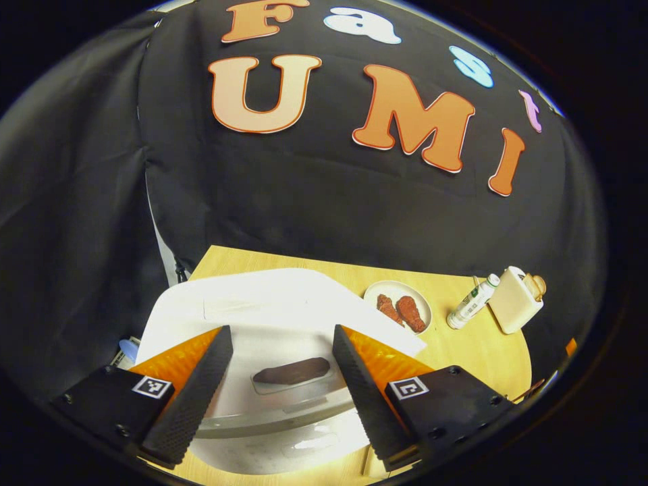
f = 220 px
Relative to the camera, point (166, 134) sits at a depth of 0.48 meters.
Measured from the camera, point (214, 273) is 0.52 meters away.
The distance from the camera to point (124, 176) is 0.44 meters.
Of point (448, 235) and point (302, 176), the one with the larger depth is point (448, 235).
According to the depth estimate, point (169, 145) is 0.51 meters from the camera.
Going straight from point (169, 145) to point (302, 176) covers 0.47 meters.
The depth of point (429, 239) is 0.68 meters.
